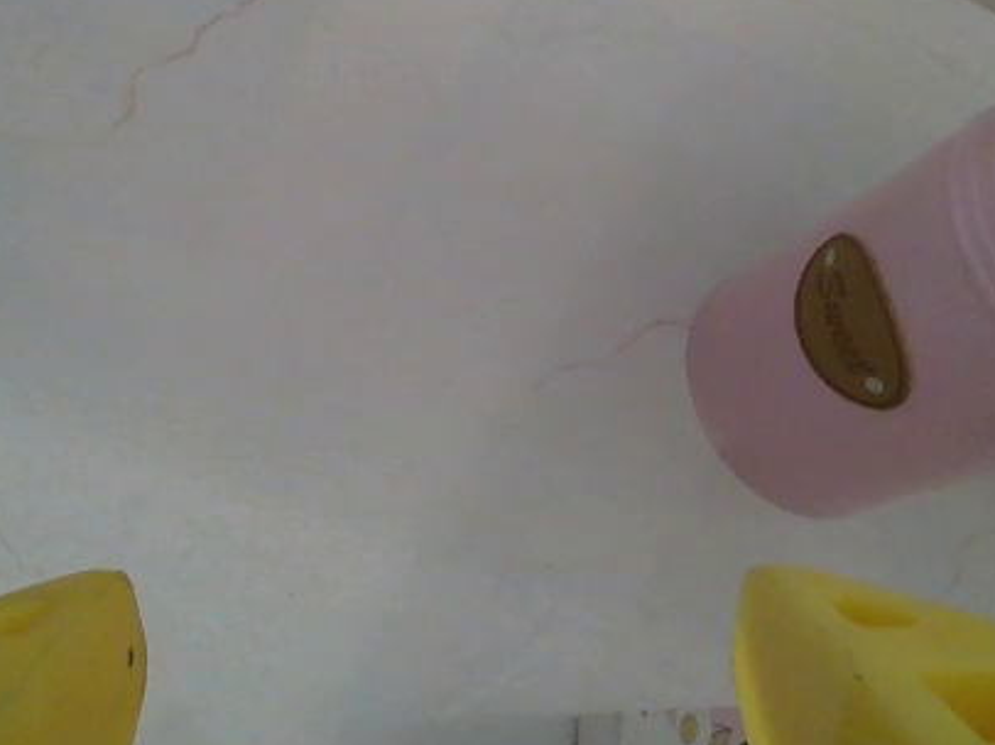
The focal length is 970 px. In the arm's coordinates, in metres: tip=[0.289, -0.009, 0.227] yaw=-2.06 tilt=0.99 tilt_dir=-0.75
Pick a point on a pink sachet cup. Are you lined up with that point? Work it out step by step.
Pink sachet cup: at (912, 346)
Spot straight below the gripper: (166, 721)
Gap right in the image ≈ 0.193 m
Gap up in the image ≈ 0.097 m
Image right, in the arm's axes = (cos(yaw), sin(yaw)) = (cos(-2.06), sin(-2.06)) = (-0.470, -0.883)
Image up, in the arm's axes = (-sin(yaw), cos(yaw)) = (0.883, -0.470)
Move = gap right · image right + gap up · image up = 0.193 · (-0.470, -0.883) + 0.097 · (0.883, -0.470) = (-0.005, -0.216) m
New position = tip + move = (0.289, -0.009) + (-0.005, -0.216) = (0.284, -0.225) m
Length of the move = √((-0.005)² + (-0.216)²) = 0.216 m
Lined up (within 0.02 m)? 0.216 ≥ 0.02, so no
